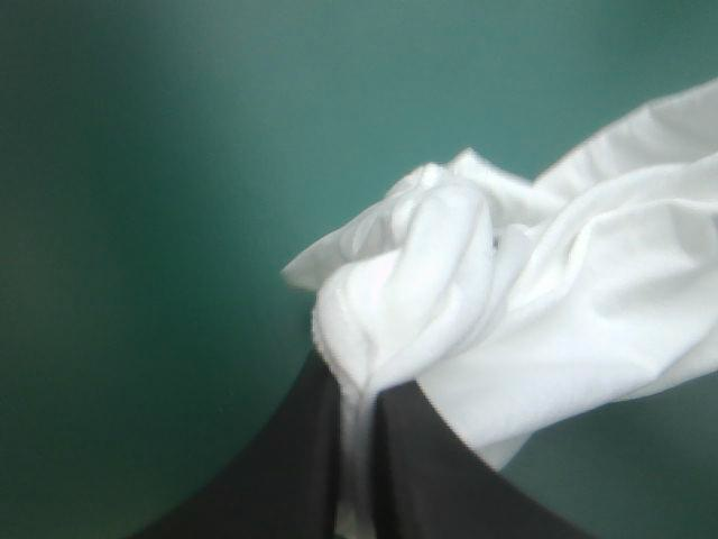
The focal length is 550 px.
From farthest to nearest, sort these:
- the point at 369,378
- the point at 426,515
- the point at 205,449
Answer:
the point at 205,449 > the point at 369,378 > the point at 426,515

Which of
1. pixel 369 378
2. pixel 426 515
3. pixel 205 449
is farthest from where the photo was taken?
pixel 205 449

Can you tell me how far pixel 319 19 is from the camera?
1.655ft

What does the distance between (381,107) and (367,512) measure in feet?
1.32

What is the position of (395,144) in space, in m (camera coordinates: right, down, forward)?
(0.034, -0.081, 0.462)

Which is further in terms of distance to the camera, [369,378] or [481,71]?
[481,71]

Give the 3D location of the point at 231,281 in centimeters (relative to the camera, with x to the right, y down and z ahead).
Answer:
(-9.4, 3.0, 42.5)

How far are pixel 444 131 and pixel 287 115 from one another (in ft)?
0.44

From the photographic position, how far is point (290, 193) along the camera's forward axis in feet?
1.47

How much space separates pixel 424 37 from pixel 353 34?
0.207 feet

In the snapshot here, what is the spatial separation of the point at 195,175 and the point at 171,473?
22.4cm

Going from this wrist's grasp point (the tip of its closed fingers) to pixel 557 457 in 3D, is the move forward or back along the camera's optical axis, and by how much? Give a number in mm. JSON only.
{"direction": "forward", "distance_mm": 255}

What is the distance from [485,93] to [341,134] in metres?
0.13

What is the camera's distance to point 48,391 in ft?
1.31

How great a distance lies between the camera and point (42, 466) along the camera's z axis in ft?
1.25

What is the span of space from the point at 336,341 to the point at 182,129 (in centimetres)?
40.9

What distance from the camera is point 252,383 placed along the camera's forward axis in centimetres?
39.9

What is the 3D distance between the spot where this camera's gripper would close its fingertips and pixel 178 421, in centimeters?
31.3

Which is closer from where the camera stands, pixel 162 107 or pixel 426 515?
pixel 426 515

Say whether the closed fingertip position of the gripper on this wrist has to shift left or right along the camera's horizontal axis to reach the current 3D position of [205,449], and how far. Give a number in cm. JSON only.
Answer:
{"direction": "left", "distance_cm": 10.4}

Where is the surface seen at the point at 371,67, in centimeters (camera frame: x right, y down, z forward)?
(1.5, -15.2, 48.7)

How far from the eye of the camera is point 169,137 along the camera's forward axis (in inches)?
18.37

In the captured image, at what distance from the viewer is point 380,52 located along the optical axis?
0.49 meters

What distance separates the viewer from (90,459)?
38.4cm

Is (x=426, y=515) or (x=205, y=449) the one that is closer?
(x=426, y=515)

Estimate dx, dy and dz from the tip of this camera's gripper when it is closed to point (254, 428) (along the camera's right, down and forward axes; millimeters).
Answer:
(-72, 99, 269)

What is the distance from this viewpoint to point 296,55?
1.613 ft
